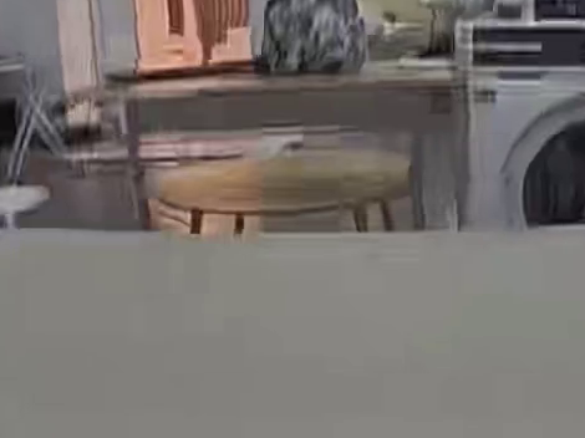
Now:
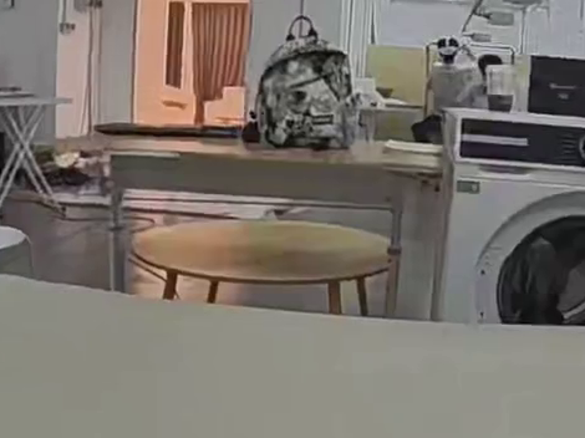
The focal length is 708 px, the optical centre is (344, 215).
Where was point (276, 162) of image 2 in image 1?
[290, 90]
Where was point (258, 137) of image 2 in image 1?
[269, 68]
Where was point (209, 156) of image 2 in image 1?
[222, 91]
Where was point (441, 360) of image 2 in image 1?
[475, 265]
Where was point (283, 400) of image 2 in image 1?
[322, 316]
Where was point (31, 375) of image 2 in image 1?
[68, 319]
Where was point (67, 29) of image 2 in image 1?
out of view
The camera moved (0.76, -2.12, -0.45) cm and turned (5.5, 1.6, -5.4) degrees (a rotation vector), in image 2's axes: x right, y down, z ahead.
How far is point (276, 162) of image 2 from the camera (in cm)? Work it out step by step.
In image 1: (290, 90)
Lens distortion: small
Without the rotation = (290, 90) rotated by (-5.5, -1.6, 5.4) degrees = (280, 153)
Shift in y = 153 − 162 = -9 px, too small to triangulate
Estimated depth ≈ 159.8 cm
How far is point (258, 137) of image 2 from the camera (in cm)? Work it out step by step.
In image 1: (269, 68)
Lens distortion: small
Without the rotation = (269, 68) rotated by (-5.5, -1.6, 5.4) degrees = (261, 130)
Shift in y = 130 − 137 = -7 px, too small to triangulate
Estimated depth ≈ 180.2 cm
